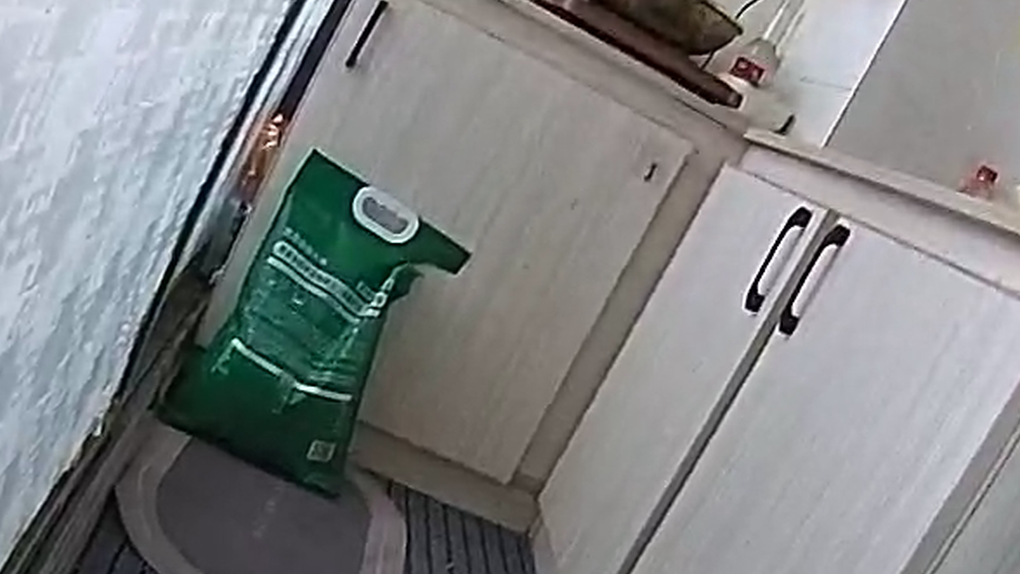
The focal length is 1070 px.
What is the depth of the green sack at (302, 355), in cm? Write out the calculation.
Physical size: about 40.1 cm
Edge pixels: (243, 456), (395, 199)
Apparent size = sqrt((395 - 243)^2 + (456 - 199)^2) = 299 px
Distance from the camera = focal length * physical size / apparent size = 1070 * 40.1 / 299 = 143.5 cm
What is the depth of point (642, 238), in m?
1.53
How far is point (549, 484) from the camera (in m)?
1.58
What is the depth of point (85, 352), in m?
0.69
